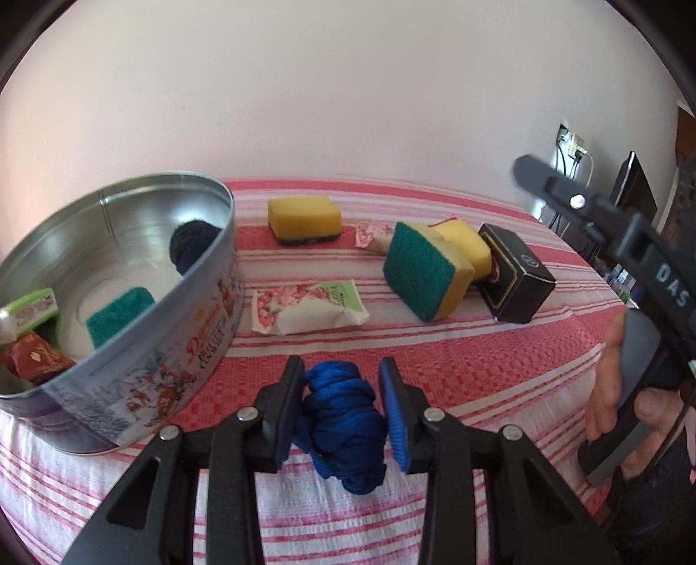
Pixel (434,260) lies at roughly 0.178 m from the camera.
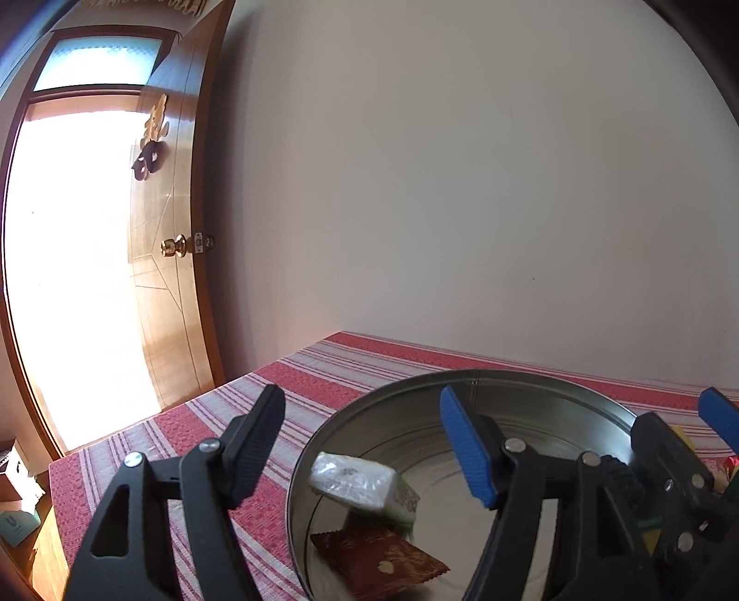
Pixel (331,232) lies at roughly 0.574 m from the camera.
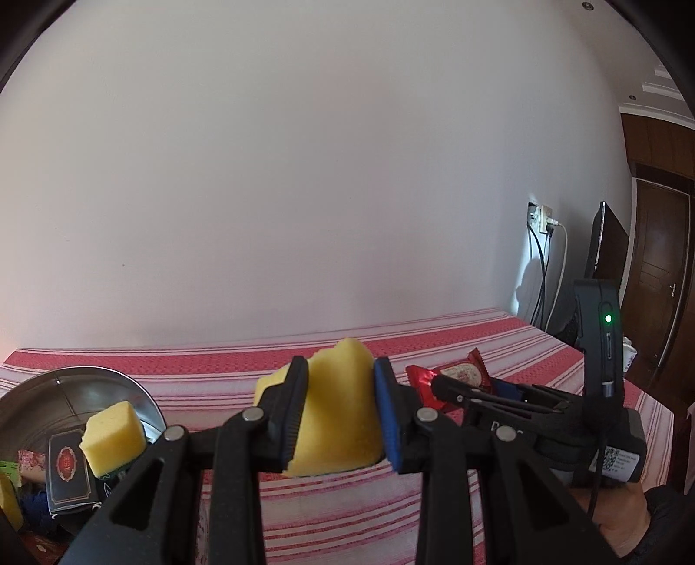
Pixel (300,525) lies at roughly 0.129 m from the camera.
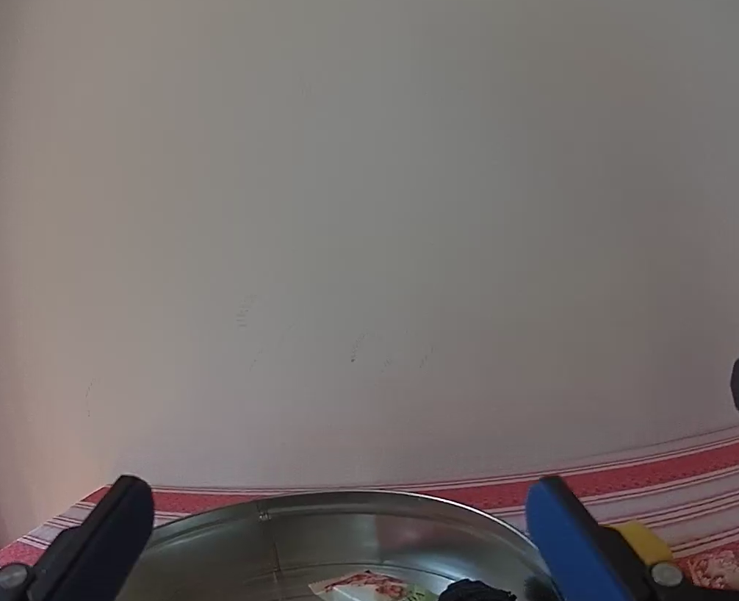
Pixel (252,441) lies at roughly 0.490 m from the camera.
